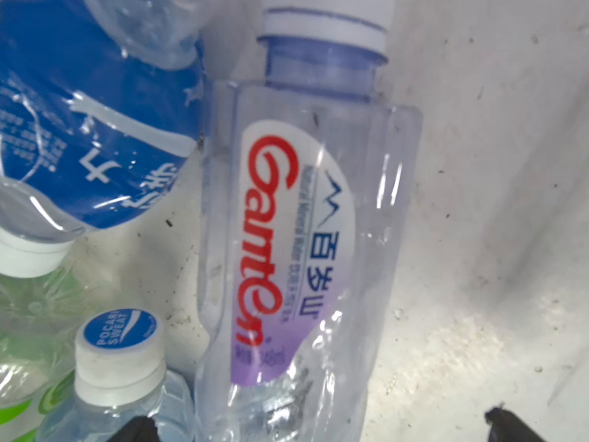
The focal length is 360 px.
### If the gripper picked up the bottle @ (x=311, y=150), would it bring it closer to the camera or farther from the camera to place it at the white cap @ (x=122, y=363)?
Farther.

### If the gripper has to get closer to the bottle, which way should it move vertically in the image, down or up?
Up.

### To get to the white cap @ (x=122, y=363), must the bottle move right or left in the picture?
Left.

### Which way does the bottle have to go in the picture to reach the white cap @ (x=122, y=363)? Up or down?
Down.

